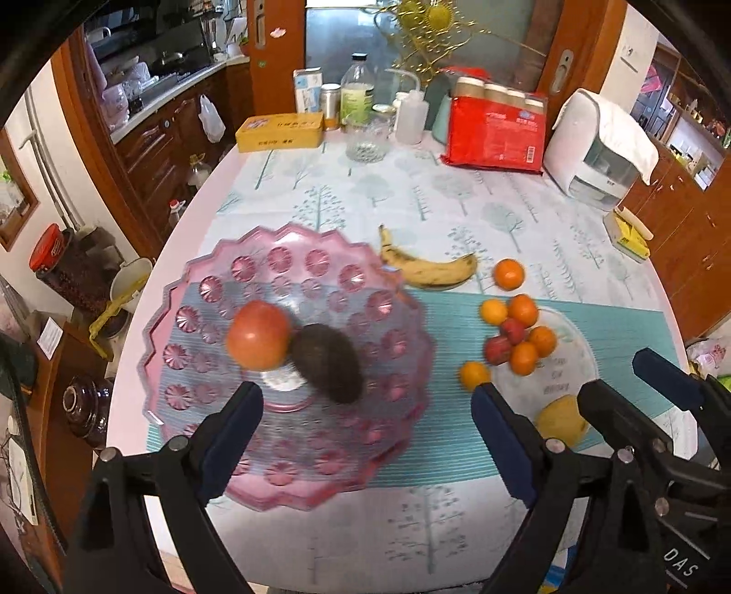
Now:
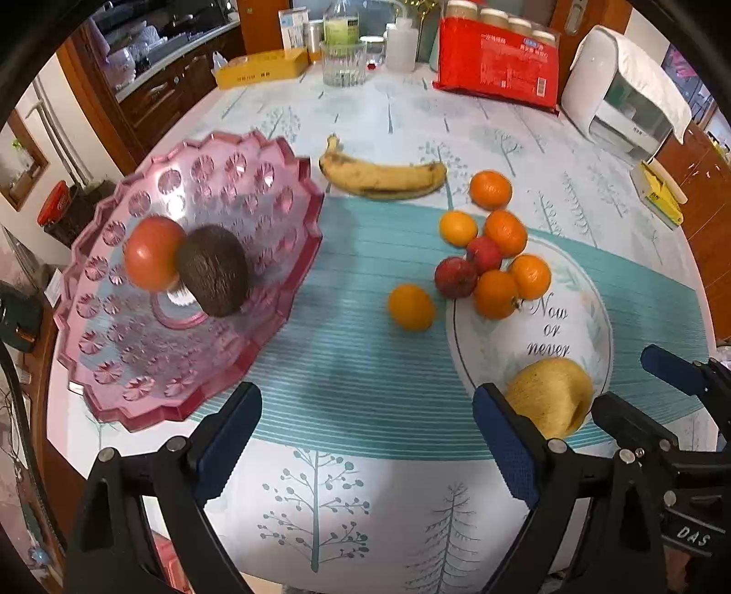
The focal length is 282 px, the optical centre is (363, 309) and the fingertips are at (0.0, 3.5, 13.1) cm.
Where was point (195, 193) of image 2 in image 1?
[272, 282]
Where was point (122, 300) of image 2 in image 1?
[215, 388]
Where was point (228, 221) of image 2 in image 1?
[313, 314]
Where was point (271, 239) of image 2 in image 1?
[370, 336]
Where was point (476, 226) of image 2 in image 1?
[505, 309]
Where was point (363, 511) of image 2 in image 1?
[460, 518]
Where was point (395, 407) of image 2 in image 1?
[473, 444]
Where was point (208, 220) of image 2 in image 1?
[290, 310]
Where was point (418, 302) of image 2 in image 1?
[479, 372]
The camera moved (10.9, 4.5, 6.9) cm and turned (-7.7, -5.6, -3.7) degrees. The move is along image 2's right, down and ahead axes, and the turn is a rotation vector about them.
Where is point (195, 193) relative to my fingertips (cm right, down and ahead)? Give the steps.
In image 1: (272, 282)
Lens distortion: too large to triangulate
Depth by eye ≈ 24.0 cm
Right of the camera ≈ -17.8 cm
Down from the camera ≈ -12.3 cm
Offset = (right, down, depth) - fingertips = (-17.8, -12.3, 24.0) - (0.0, 3.5, 13.1) = (-17.8, -15.8, 10.9) cm
Between the fingers? no
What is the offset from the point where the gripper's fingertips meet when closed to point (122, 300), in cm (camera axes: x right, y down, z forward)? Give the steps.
In image 1: (215, 388)
Lens distortion: too large to triangulate
Depth by eye ≈ 20.3 cm
Right of the camera ≈ -24.0 cm
Down from the camera ≈ -0.9 cm
Offset = (right, down, depth) - fingertips = (-24.0, -0.9, 20.3) - (0.0, 3.5, 13.1) = (-24.0, -4.4, 7.2) cm
Between the fingers? no
